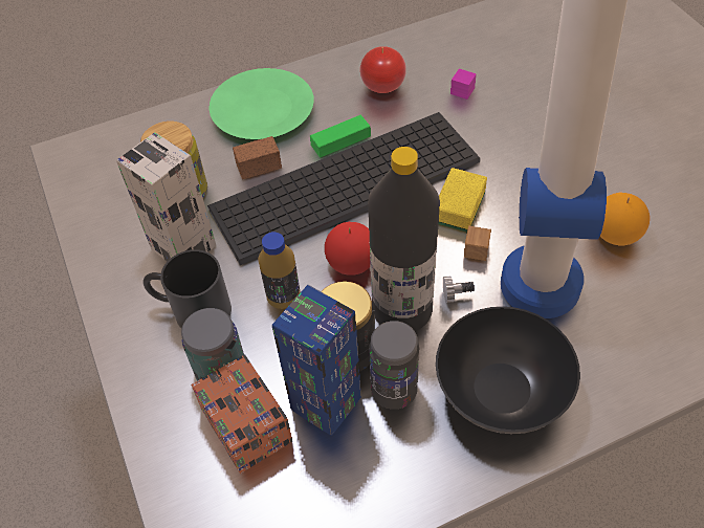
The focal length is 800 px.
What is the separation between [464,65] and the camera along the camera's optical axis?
1478 millimetres

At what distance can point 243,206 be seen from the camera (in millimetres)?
1267

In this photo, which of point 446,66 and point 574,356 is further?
point 446,66

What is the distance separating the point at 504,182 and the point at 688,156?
313mm

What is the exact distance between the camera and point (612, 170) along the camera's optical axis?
1.30 meters

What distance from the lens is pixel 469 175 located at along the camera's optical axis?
1.26m

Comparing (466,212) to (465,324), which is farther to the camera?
(466,212)

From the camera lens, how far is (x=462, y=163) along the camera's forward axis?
130.8cm

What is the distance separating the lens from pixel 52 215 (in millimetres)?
1296

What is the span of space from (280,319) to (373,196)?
18.9 cm

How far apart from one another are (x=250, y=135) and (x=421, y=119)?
29.5 cm

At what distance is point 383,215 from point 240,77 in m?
0.63

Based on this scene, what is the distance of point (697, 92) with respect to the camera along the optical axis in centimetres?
140.8

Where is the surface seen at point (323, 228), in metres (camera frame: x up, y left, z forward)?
(0.055, 0.045, 1.250)

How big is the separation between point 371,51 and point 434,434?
2.298ft

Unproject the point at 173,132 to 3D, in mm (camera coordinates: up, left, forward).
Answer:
(201, 274, 1225)

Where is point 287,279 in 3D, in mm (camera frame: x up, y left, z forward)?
(-21, 90, 1116)

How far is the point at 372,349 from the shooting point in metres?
0.97

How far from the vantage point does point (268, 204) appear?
1269 mm

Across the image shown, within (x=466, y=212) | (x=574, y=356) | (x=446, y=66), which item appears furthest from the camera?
(x=446, y=66)

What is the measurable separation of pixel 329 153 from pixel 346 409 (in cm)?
48.9

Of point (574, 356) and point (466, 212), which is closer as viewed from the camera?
point (574, 356)

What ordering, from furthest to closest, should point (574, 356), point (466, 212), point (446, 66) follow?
point (446, 66) → point (466, 212) → point (574, 356)
